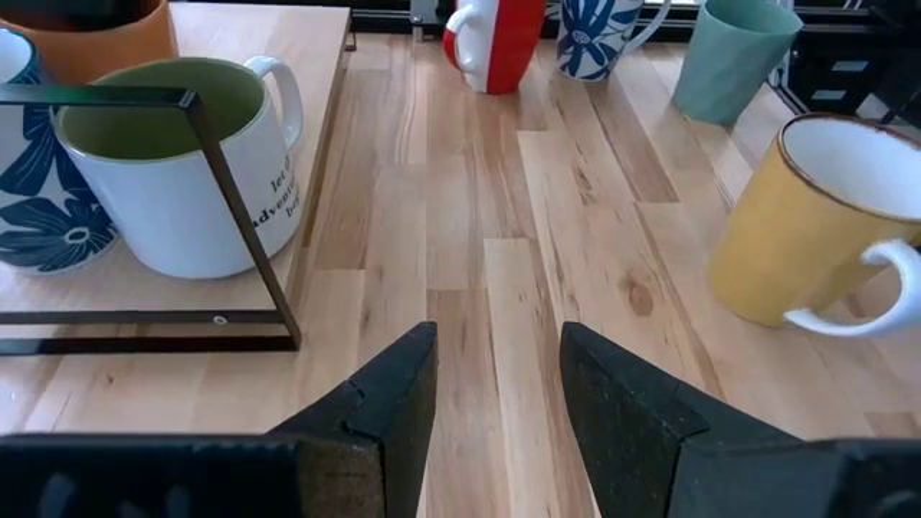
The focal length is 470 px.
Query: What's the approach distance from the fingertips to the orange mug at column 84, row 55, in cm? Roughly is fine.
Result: 18 cm along the approach axis.
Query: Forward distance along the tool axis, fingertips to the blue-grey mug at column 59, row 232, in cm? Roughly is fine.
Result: Roughly 13 cm ahead of the tips.
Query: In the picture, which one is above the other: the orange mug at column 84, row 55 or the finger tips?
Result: The orange mug at column 84, row 55 appears above the finger tips in the picture.
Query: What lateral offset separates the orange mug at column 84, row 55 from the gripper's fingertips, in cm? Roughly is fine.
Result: Roughly 22 cm left.
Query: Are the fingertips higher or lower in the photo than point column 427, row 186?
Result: In the photo, the fingertips appear lower than point column 427, row 186.
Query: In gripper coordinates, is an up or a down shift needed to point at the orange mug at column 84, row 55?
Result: Move the gripper up.
